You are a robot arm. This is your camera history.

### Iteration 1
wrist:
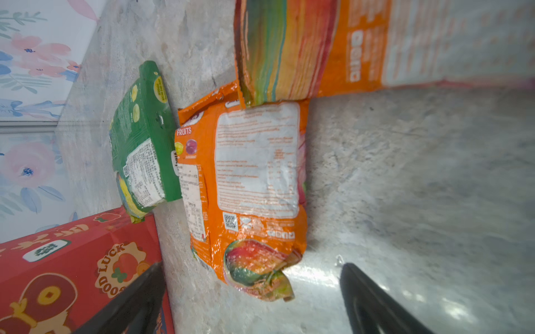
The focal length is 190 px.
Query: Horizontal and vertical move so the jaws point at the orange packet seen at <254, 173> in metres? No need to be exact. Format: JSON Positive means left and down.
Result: {"left_m": 0.00, "down_m": -0.03}
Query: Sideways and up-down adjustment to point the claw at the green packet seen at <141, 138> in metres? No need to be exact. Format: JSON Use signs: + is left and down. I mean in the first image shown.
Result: {"left_m": 0.11, "down_m": -0.03}

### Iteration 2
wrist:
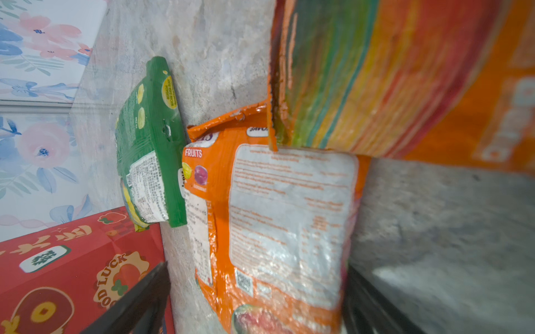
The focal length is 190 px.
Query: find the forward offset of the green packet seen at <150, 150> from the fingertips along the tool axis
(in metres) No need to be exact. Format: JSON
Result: {"result_m": 0.09}

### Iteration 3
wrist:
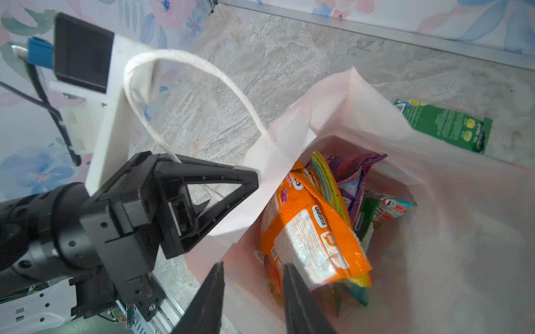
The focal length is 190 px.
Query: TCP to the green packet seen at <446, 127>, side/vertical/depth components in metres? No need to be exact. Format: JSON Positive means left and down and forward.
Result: {"left_m": -0.32, "down_m": 0.00, "forward_m": 0.24}
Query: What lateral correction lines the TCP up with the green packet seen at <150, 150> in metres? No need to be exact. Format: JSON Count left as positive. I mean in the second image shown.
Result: {"left_m": 0.09}
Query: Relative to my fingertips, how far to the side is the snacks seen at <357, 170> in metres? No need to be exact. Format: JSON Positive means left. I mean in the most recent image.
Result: {"left_m": -0.12}
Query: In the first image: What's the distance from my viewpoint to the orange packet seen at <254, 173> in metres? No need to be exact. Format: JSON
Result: {"result_m": 0.11}
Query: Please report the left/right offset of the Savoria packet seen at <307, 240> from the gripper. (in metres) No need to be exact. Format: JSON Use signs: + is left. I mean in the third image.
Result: {"left_m": -0.05}
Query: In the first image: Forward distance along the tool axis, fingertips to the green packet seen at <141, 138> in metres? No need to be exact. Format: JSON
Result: {"result_m": 0.12}
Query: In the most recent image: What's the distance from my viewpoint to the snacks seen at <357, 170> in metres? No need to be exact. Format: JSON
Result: {"result_m": 0.20}
